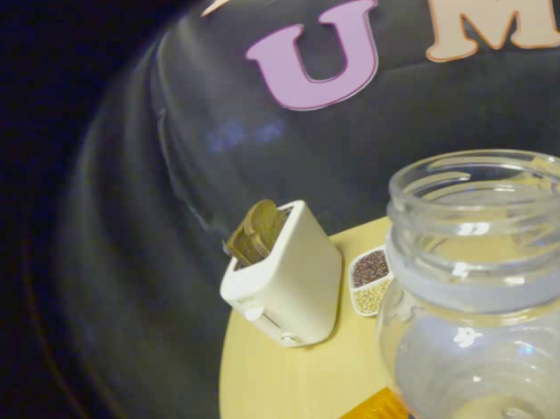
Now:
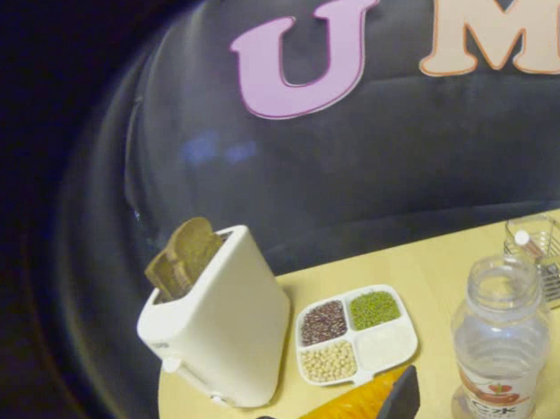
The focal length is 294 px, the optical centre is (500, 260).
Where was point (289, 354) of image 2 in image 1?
[344, 295]
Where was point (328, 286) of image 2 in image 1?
[371, 239]
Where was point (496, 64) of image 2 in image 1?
[496, 45]
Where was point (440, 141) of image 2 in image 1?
[455, 115]
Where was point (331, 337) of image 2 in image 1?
[376, 278]
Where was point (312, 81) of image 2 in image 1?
[334, 76]
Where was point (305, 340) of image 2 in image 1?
[356, 283]
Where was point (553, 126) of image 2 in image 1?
[556, 92]
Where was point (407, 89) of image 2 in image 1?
[418, 74]
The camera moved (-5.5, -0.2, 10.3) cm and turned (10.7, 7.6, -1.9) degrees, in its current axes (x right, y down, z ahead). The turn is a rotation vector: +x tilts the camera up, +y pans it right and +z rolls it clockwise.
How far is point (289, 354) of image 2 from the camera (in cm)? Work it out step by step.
Match in image 1: (344, 295)
Lens distortion: too large to triangulate
Depth ~ 28.8 cm
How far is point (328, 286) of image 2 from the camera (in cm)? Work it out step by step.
Match in image 1: (371, 239)
Lens distortion: too large to triangulate
Depth ~ 39.6 cm
